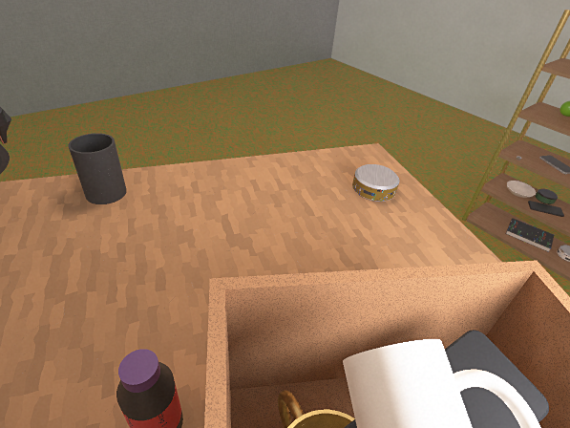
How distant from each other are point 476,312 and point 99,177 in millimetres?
561

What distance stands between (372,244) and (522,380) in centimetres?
32.3

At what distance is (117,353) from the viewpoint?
418 mm

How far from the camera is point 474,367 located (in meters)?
0.29

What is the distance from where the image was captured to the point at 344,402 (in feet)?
1.28

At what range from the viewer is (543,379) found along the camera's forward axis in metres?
0.32

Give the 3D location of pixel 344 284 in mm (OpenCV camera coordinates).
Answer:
(49, 58, 302)

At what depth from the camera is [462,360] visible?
0.29 metres

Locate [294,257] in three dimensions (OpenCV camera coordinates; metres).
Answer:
(0.015, 0.066, 0.555)

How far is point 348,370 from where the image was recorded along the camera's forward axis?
234 millimetres

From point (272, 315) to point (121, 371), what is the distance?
12.7 cm

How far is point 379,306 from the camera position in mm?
329

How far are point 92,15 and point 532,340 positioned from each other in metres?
2.90

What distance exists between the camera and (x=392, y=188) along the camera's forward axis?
66.7 centimetres

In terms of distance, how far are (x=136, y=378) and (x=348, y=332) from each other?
0.19 meters

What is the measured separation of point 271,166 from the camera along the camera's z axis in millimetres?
751

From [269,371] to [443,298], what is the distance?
18.8cm

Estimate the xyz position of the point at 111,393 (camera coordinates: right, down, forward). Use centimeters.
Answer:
(-18.2, 18.7, 38.4)
